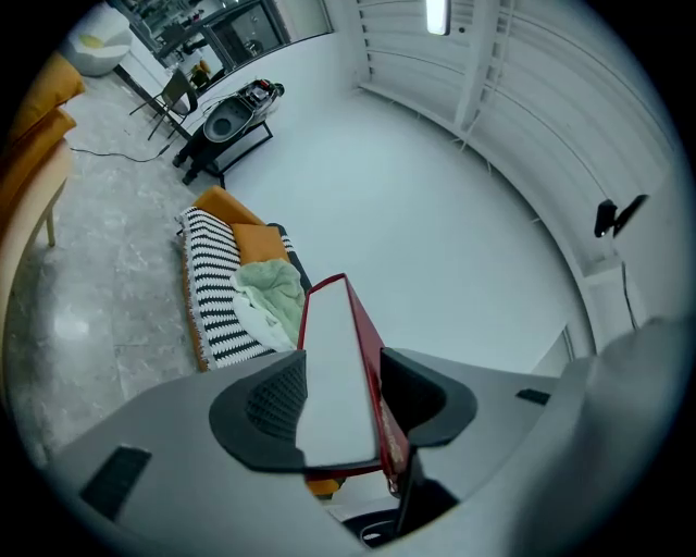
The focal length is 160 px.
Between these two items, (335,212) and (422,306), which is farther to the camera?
(335,212)

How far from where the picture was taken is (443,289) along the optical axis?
1.07 meters

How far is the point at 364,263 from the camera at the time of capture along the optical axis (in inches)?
47.70

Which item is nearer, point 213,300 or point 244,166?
point 213,300

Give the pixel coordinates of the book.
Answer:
[342,370]

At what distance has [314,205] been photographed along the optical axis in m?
1.40

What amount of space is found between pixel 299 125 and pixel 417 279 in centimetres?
250.3

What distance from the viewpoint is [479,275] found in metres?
1.03

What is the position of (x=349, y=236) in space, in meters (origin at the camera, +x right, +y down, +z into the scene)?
(0.033, -0.295, 1.274)

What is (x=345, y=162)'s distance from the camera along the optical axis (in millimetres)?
1456

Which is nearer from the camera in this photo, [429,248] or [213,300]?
[213,300]

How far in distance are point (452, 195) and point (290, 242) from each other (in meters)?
1.45

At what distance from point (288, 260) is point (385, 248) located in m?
0.72

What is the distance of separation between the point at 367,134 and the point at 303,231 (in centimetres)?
135.1

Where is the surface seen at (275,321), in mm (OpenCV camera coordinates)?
(-369, 253, 809)

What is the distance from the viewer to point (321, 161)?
4.992 feet

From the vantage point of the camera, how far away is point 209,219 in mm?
832

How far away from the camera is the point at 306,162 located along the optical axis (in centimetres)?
156.1
